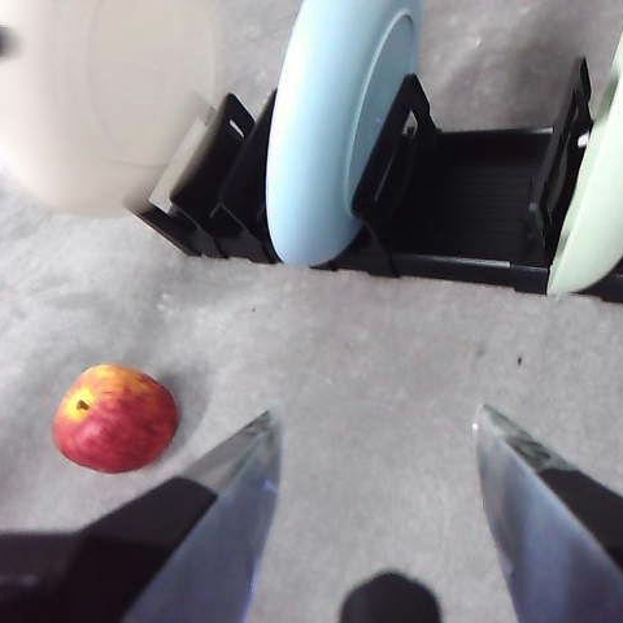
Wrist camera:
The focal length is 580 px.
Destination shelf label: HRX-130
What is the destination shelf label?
The destination shelf label is HRX-130.
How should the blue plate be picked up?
Grip it gently across its rim and lift it straight up out of its slot.
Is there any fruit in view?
Yes, there is a piece of fruit on the grey surface.
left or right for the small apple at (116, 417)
Left.
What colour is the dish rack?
Black.
